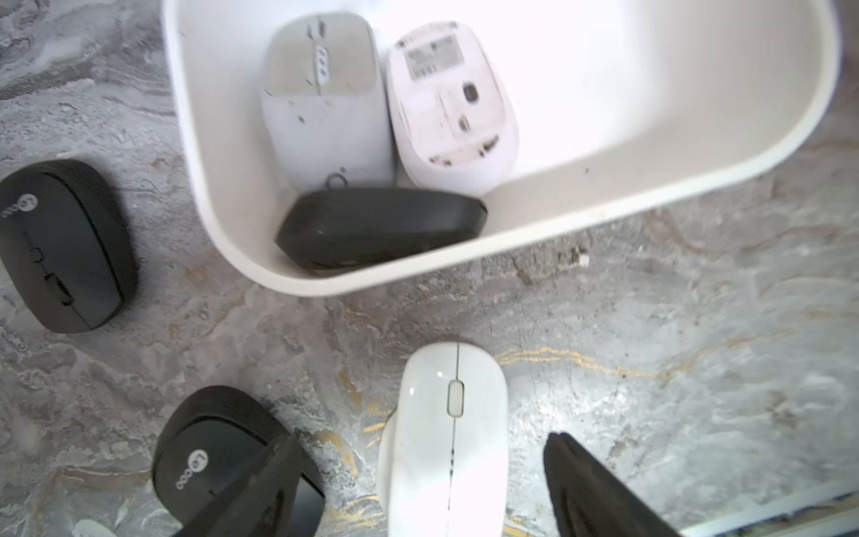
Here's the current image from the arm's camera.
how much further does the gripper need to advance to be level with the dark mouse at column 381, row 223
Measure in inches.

2.0 in.

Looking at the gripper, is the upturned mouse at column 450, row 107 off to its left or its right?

Right.

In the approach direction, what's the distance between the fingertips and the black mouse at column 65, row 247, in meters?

0.088 m.

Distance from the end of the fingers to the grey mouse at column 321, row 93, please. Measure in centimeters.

14.7 cm.

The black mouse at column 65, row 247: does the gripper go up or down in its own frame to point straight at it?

Up.

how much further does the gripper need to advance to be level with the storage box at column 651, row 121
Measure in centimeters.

12.9 cm.

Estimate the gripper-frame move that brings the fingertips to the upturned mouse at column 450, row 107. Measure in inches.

0.5 in right / 3.5 in up / 4.0 in forward.

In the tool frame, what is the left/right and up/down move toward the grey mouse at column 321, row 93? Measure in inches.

1.9 in left / 3.8 in up.

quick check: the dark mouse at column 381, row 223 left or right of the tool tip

Left.

